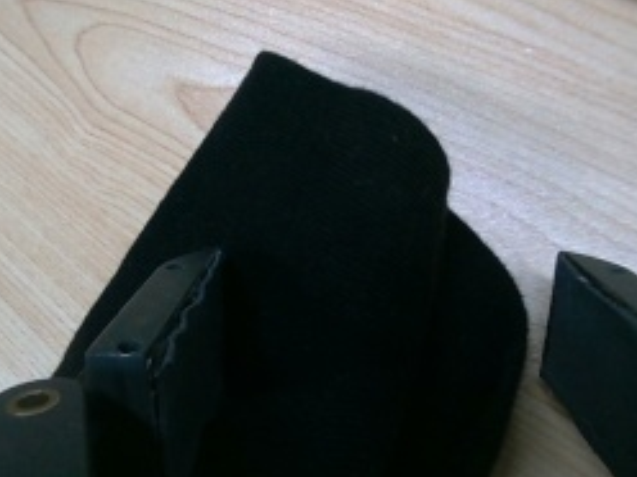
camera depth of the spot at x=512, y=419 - 11.0 cm
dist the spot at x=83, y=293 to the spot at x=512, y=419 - 11.2 cm
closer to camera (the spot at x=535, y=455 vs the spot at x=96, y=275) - the spot at x=535, y=455
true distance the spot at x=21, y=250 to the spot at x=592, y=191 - 14.9 cm
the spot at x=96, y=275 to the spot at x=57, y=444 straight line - 9.8 cm
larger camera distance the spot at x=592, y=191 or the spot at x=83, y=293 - the spot at x=83, y=293
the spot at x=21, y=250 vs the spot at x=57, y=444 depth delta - 10.2 cm
